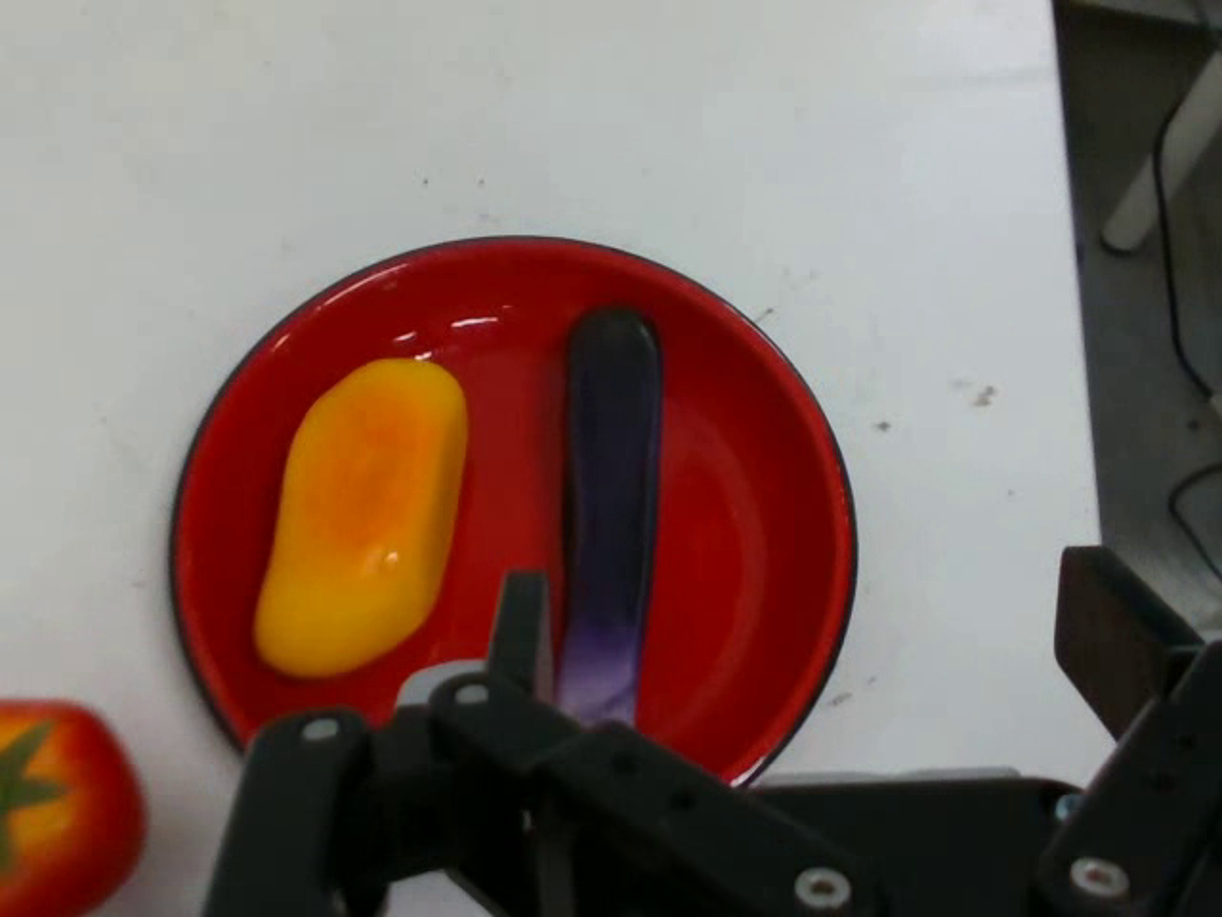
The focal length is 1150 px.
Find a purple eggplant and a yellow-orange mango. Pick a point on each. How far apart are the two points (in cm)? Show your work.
Purple eggplant: at (608, 518), depth ~ 41.6 cm
Yellow-orange mango: at (365, 518), depth ~ 39.3 cm
Difference across the image ~ 8.2 cm
Depth difference = 41.6 - 39.3 = 2.3 cm
Straight-line distance = sqrt(difference across the image**2 + depth difference**2) = sqrt(8.2**2 + 2.3**2) = 8.5 cm
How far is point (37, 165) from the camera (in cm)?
52.3
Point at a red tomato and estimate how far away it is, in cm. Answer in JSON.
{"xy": [58, 805], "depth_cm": 33.9}
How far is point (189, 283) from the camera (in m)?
0.499
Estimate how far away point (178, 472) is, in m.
0.457
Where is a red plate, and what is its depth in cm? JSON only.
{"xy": [764, 480], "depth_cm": 45.8}
